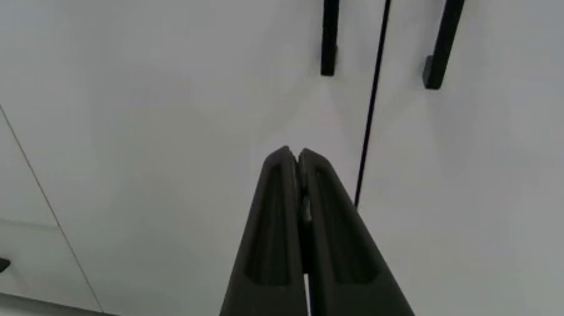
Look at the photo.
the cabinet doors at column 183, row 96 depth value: 37 cm
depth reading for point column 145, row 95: 37 cm
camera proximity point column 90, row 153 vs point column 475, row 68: Point column 475, row 68
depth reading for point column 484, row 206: 38 cm
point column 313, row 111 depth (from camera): 35 cm
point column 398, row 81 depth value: 32 cm
